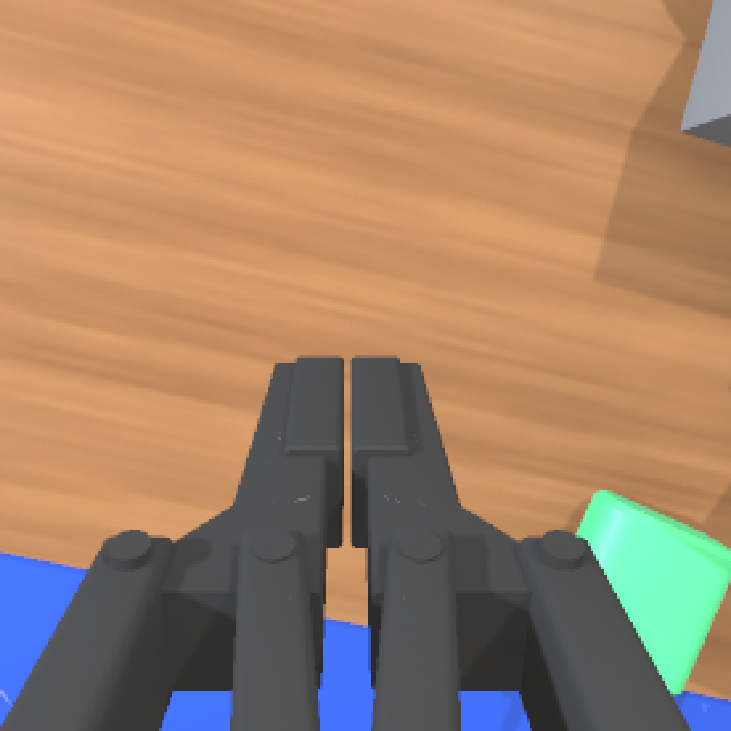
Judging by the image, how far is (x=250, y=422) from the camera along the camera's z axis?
0.209 m

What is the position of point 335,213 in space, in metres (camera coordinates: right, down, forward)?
(-0.008, -0.041, 0.203)

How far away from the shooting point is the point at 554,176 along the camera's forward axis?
0.207 metres

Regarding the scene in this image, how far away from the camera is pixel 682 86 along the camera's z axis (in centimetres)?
20.7

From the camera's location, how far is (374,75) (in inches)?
7.84

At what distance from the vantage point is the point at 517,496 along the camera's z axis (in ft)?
0.716

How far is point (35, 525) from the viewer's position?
208 mm

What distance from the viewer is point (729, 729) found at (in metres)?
0.234

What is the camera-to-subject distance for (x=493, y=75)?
202 mm

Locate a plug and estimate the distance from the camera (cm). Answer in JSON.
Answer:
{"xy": [660, 578], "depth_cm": 20.4}
